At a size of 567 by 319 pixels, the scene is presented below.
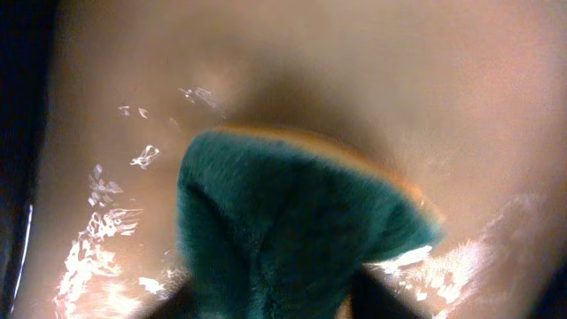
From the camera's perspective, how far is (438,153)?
0.093 m

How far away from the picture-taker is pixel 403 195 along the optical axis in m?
0.094

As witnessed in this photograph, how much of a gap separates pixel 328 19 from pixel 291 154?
0.041 m

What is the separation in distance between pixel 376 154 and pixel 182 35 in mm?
68

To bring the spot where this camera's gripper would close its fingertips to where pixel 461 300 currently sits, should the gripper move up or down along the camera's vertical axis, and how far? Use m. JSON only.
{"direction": "down", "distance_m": 0.018}

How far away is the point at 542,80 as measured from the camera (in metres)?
0.088

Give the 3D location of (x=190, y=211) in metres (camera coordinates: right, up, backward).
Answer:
(-0.030, -0.016, -0.091)

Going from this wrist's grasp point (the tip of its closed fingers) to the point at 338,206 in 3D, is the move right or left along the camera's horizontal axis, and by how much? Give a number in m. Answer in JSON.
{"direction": "right", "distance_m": 0.018}

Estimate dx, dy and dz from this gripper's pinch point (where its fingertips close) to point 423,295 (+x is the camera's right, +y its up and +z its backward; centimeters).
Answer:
(5.1, -1.6, -0.9)

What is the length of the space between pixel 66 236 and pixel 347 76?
105mm

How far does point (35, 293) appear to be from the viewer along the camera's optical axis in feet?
0.326

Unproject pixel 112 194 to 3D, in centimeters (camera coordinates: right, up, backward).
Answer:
(-5.5, -1.1, -9.2)

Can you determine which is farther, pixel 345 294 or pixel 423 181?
pixel 423 181

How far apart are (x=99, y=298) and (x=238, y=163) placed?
0.236ft

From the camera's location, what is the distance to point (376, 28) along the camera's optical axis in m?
0.083

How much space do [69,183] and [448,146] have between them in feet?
0.402

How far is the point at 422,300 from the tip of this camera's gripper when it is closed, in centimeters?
5.5

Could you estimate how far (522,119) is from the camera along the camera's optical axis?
9.1cm

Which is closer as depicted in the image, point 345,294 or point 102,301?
point 345,294

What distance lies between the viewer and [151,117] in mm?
86

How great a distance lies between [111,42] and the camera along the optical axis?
8.2 centimetres

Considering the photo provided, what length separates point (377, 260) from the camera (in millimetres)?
96

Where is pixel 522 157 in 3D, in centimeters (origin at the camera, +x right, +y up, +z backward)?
(7.8, 0.1, -9.4)

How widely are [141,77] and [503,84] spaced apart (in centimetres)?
11.0
